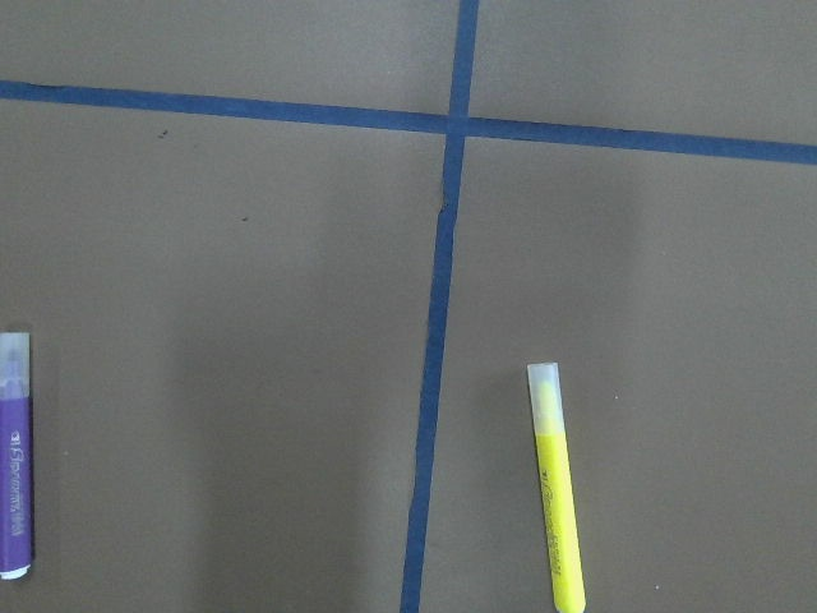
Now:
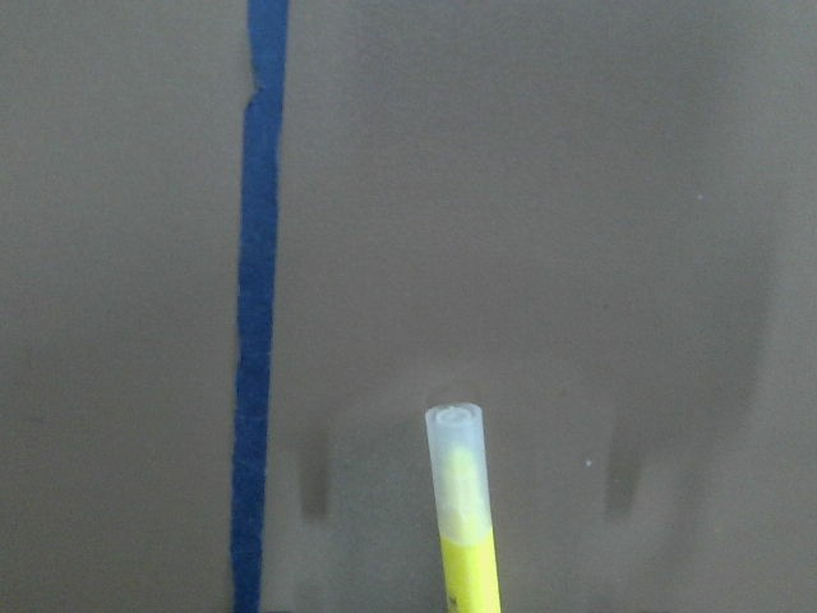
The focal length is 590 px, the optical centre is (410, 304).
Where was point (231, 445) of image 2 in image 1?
[421, 385]
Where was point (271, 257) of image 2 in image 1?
[447, 284]
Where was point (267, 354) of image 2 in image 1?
[443, 334]
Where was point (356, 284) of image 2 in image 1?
[490, 297]
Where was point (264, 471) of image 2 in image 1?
[438, 401]
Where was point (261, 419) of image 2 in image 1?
[438, 370]
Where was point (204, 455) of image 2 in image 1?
[406, 391]
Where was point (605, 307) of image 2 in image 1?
[618, 309]
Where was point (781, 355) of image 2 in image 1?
[715, 335]
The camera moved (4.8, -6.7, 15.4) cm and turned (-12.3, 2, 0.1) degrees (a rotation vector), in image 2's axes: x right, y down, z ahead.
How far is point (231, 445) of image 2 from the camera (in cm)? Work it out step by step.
In image 1: (421, 385)
Lens distortion: small
Corrected for the turn = (421, 385) rotated by (12.3, -2, -0.1) degrees = (400, 258)
Shift in y = 258 - 445 = -187 px
Pixels from centre = 258 - 304 = -46 px
Depth = (focal length · move down - pixels from centre · move ahead) / shift = (590 · (-6.7) - (-46) · 15.4) / (-187) = (-3953 - (-708.4)) / (-187) = -3244.6 / (-187) = 17.4 cm
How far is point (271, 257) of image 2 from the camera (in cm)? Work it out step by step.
In image 1: (447, 284)
Lens distortion: small
Corrected for the turn = (447, 284) rotated by (12.3, -2, -0.1) degrees = (427, 154)
Shift in x = 427 - 271 = 156 px
Pixels from centre = 427 - 410 = 17 px
Depth = (focal length · move right - pixels from centre · move ahead) / shift = (590 · 4.8 - 17 · 15.4) / 156 = (2832 - 261.8) / 156 = 2570.2 / 156 = 16.5 cm
